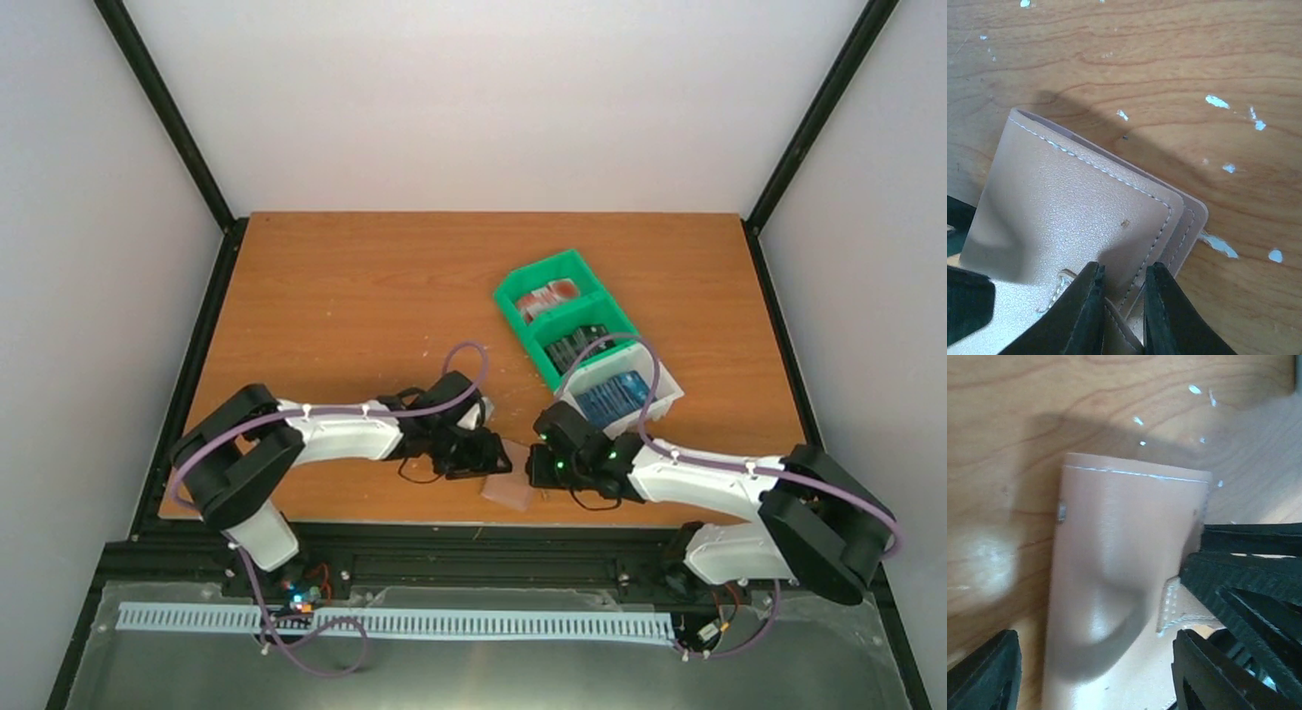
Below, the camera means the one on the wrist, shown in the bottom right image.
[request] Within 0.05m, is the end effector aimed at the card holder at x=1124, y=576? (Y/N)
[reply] Y
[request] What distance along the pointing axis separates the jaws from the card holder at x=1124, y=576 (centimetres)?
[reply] about 1.1cm
